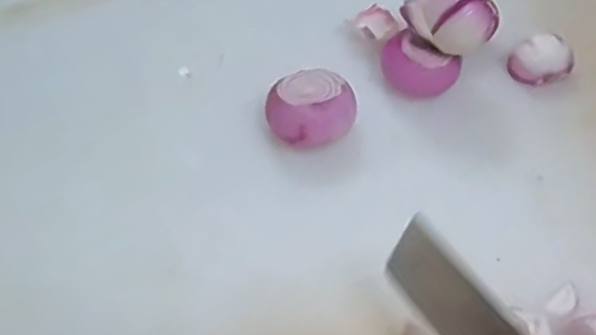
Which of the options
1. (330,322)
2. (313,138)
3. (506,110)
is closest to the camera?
(330,322)

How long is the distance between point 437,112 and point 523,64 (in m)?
0.116

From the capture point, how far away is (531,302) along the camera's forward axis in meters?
0.577

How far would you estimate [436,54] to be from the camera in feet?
2.256

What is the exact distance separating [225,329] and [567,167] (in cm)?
37.2

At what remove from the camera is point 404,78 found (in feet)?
2.294

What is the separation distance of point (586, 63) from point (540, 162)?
0.160 metres

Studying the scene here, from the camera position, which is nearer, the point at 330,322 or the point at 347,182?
the point at 330,322

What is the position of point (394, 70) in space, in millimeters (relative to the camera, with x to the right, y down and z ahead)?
(103, -102, 700)

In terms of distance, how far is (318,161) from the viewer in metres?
0.681

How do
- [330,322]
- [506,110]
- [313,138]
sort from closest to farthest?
[330,322]
[313,138]
[506,110]

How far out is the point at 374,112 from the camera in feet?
2.304

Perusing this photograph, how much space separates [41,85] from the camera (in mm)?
699

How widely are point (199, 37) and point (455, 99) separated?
29.6cm

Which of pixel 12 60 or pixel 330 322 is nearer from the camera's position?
pixel 330 322

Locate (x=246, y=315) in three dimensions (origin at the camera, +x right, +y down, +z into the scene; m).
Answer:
(-0.044, 0.127, 0.579)

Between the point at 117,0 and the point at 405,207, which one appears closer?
the point at 405,207

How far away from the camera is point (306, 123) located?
636 millimetres

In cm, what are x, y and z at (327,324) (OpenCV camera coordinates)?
(2.5, 13.5, 57.4)

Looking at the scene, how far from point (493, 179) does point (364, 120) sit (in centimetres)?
14.4

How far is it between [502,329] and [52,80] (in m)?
0.514

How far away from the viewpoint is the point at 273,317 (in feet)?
1.892

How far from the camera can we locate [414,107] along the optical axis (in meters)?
0.708
